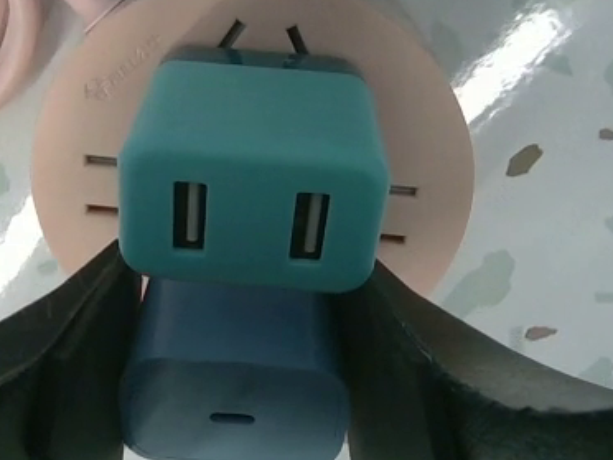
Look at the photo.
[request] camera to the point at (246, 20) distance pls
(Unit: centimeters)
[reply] 13 centimeters or so.
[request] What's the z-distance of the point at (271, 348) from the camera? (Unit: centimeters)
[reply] 11 centimeters from the camera.
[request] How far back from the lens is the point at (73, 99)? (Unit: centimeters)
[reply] Maybe 14 centimeters.
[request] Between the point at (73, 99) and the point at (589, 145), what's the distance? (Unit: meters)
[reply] About 0.13 meters apart.
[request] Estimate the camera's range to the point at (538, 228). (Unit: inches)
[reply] Approximately 7 inches.
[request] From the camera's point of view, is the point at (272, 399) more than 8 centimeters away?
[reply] Yes.
